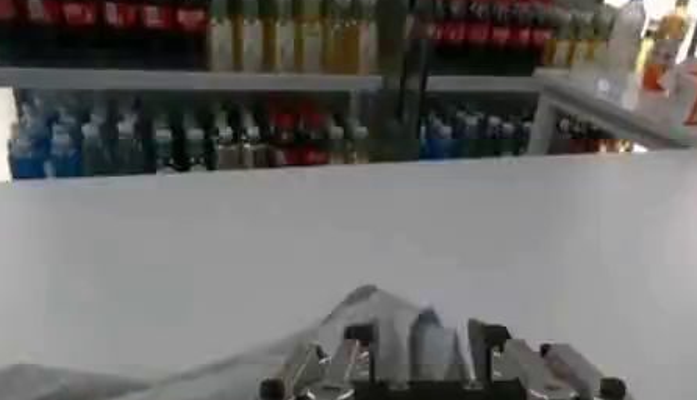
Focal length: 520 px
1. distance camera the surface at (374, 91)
about 139.7 centimetres
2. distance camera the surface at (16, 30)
about 113.2 centimetres
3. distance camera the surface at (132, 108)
about 137.0 centimetres
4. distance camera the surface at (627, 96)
about 114.5 centimetres
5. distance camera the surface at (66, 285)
about 38.6 centimetres
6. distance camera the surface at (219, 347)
about 33.4 centimetres
